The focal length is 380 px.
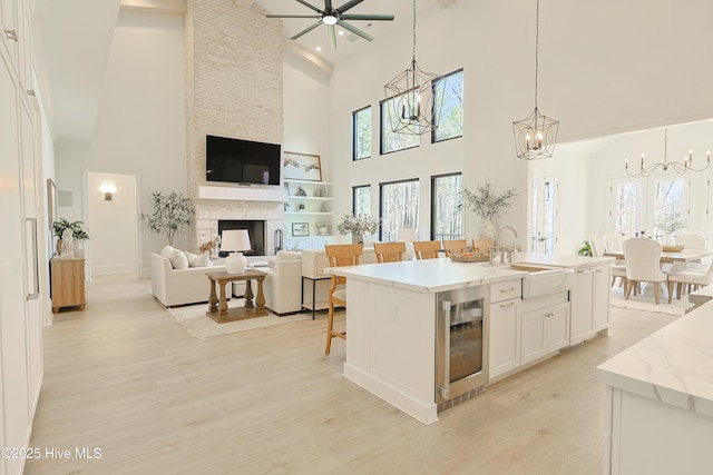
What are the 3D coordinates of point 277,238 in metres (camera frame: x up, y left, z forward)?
(-0.03, 2.03, 9.88)

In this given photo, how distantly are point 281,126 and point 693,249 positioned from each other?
919 centimetres

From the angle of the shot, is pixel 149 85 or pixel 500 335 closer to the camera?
pixel 500 335

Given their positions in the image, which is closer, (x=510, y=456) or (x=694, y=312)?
(x=694, y=312)

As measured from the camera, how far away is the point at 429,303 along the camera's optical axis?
2.38 m

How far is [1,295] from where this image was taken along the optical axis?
1482mm

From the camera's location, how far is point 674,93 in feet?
16.9

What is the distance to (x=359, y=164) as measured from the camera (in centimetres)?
1062

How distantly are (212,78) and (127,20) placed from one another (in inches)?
81.8

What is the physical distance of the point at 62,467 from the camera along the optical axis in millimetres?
1976

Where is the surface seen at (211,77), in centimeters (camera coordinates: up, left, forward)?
(368, 333, 876)

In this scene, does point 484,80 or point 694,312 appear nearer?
point 694,312

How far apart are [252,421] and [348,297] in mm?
1108

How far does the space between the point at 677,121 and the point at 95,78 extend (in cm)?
750

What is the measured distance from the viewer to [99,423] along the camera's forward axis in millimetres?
2402

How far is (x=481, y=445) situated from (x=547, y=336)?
150 centimetres

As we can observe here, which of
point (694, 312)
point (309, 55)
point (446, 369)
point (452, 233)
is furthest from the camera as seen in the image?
point (309, 55)

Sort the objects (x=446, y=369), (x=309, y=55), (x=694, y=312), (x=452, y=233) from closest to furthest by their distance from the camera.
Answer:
(x=694, y=312), (x=446, y=369), (x=452, y=233), (x=309, y=55)

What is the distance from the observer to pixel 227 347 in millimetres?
3822

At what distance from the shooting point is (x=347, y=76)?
10.9 m

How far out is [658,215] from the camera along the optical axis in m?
8.20

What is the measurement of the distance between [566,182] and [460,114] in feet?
9.26

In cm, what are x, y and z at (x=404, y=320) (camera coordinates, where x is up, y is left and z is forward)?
(-56, -32, 254)
